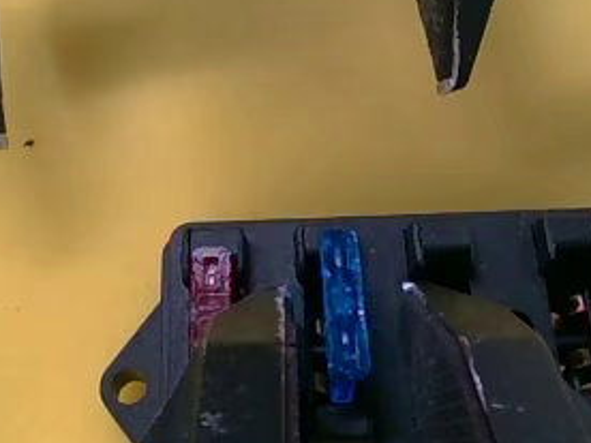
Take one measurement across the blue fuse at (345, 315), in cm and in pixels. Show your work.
True size ≈ 2.3 cm
Opposite edges: (339, 229), (351, 402)
Apparent size = √((351 − 339)² + (402 − 229)²) = 173 px
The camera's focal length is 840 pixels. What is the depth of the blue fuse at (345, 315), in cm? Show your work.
Depth = focal length × true size ÷ apparent size = 840 × 2.3 ÷ 173 = 11.2 cm
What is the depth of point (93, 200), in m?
0.144
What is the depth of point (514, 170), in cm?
14.7
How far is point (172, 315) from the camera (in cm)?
11.5
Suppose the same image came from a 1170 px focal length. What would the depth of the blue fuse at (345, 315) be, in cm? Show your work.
Depth = focal length × true size ÷ apparent size = 1170 × 2.3 ÷ 173 = 15.6 cm
